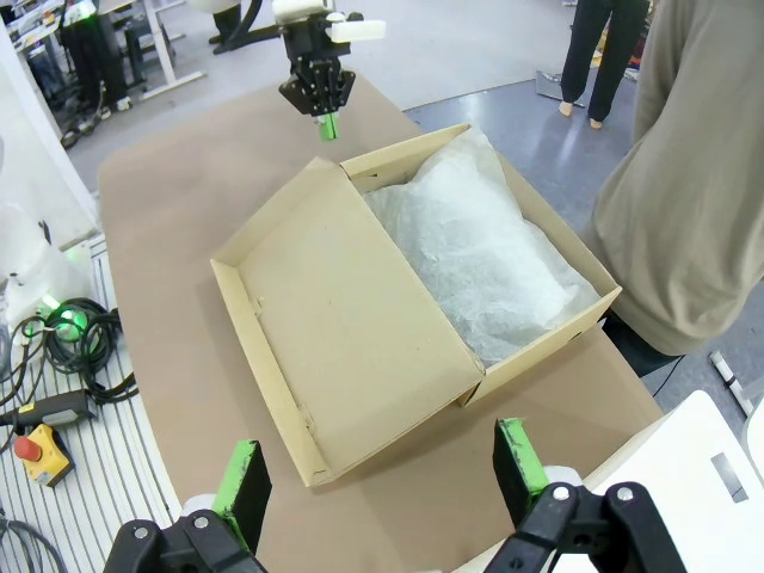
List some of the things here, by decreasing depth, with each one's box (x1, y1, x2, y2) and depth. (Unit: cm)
1. coiled black cable: [44, 298, 138, 403], 67.4 cm
2. black power tool: [0, 390, 96, 433], 57.4 cm
3. open cardboard box: [211, 125, 620, 486], 48.5 cm
4. white plastic bag: [365, 128, 598, 366], 47.5 cm

